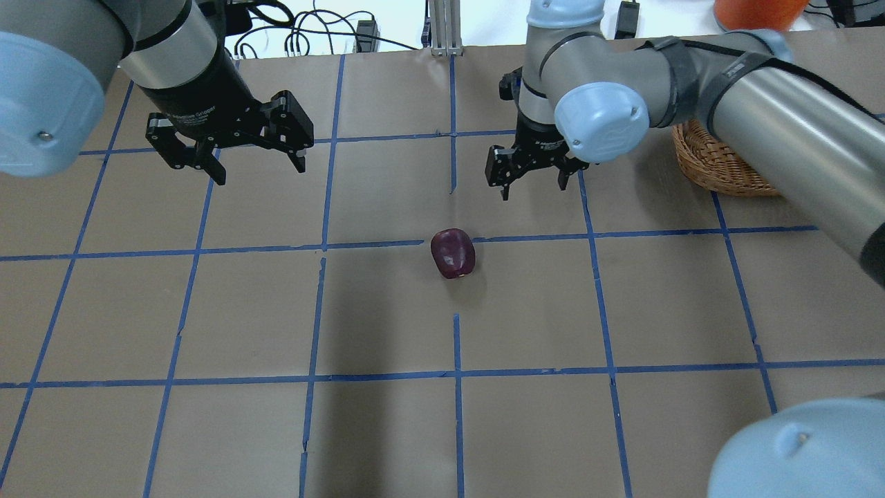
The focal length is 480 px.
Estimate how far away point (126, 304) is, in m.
0.87
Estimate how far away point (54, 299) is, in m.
0.88
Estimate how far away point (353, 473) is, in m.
0.73
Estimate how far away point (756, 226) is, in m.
0.86
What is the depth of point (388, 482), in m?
0.72
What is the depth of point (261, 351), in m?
0.82
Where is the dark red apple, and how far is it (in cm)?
(452, 250), 80.2 cm
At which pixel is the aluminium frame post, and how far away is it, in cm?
(446, 27), 99.5 cm
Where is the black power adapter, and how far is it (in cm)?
(626, 26), 115.3 cm
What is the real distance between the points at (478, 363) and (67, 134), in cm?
64.4
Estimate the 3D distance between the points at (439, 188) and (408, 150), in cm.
10.9
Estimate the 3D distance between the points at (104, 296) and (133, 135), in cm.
36.8
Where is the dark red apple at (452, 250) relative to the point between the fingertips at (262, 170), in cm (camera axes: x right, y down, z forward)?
22.0, 9.1, 25.4
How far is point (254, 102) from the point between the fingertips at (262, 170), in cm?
11.3
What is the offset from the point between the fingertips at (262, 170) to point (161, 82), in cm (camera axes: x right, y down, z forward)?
-1.1, -3.9, -17.6
